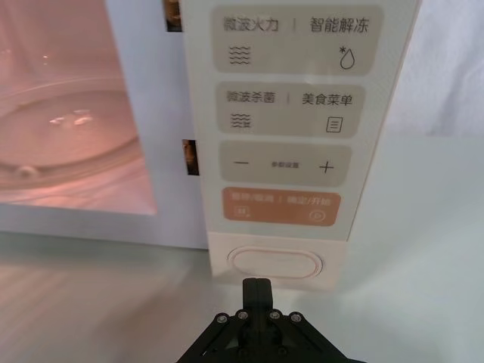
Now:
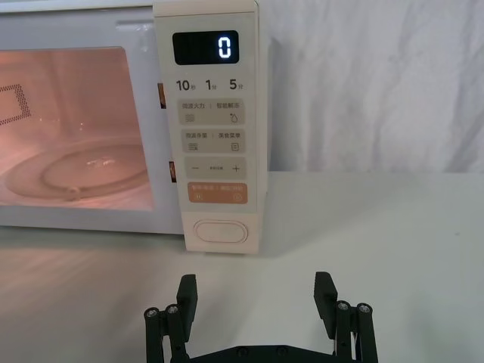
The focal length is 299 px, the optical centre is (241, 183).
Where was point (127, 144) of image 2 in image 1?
[111, 89]
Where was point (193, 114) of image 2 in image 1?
[250, 47]
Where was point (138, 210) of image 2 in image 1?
[131, 215]
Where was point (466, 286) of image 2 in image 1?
out of view
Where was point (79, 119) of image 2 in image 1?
[39, 51]
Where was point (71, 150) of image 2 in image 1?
[30, 99]
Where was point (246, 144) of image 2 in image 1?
[362, 118]
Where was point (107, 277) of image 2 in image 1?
[86, 329]
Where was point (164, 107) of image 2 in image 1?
[176, 27]
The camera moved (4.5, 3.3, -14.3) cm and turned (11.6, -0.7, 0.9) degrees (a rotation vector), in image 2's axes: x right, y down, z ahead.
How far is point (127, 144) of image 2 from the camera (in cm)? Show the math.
Match in image 1: (111, 89)
Lens distortion: small
With the camera's turn undone = (111, 89) rotated by (-11.6, 0.7, -0.9) degrees = (120, 155)
Disparity in y = 155 − 144 = 11 px
Pixels from centre = 155 − 183 = -28 px
Depth = (focal length × move down − pixels from centre × move ahead) ÷ disparity = (299 × 3.3 − (-28) × (-14.3)) ÷ 11 = (986.7 − 400.4) ÷ 11 = 586.3 ÷ 11 = 53.3 cm
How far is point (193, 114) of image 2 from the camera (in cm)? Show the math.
Match in image 1: (250, 47)
Lens distortion: small
With the camera's turn undone = (250, 47) rotated by (-11.6, 0.7, -0.9) degrees = (251, 115)
Disparity in x = 251 − 193 = 58 px
Pixels from centre = 251 − 241 = 10 px
Depth = (focal length × move right − pixels from centre × move ahead) ÷ disparity = (299 × 4.5 − 10 × (-14.3)) ÷ 58 = (1345.5 − (-143)) ÷ 58 = 1488.5 ÷ 58 = 25.7 cm
